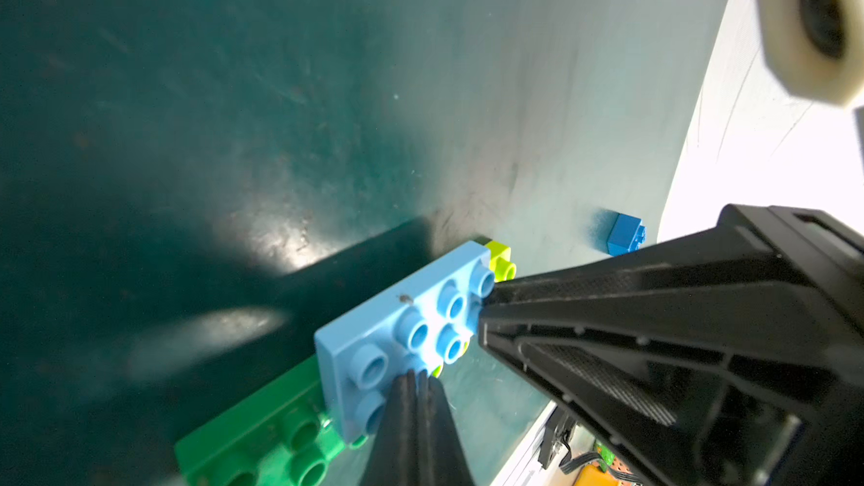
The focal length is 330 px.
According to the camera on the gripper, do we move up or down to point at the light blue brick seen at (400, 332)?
up
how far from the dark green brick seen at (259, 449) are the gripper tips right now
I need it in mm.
approx. 42 millimetres
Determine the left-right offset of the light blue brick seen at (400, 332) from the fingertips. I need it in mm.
left 5 millimetres
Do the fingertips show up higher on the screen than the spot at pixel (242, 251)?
no
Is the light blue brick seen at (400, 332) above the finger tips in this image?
yes
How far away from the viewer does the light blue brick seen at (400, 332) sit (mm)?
approx. 89 millimetres
